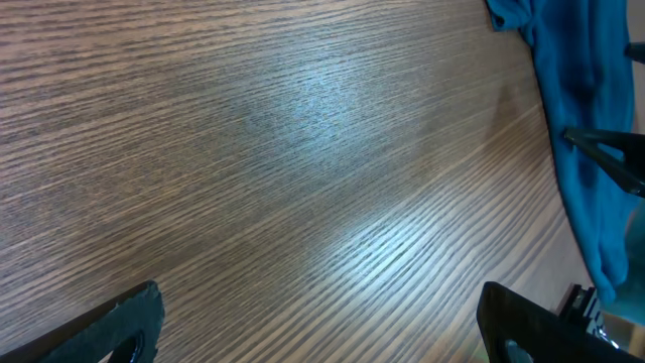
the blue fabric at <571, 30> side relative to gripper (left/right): right
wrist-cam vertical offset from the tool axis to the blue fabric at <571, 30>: up: 6.6 centimetres
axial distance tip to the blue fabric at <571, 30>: 28.9 centimetres
